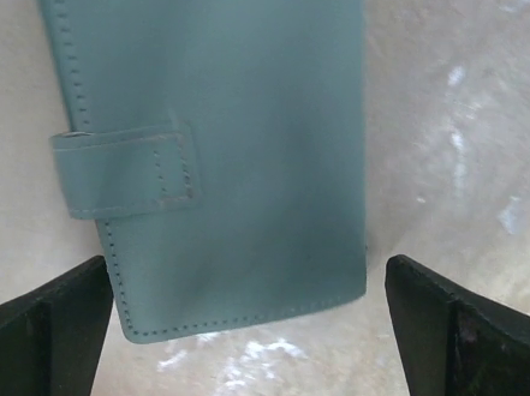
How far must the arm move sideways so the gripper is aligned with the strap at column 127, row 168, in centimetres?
left: 3.1 cm
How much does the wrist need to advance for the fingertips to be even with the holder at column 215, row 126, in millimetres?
13 mm
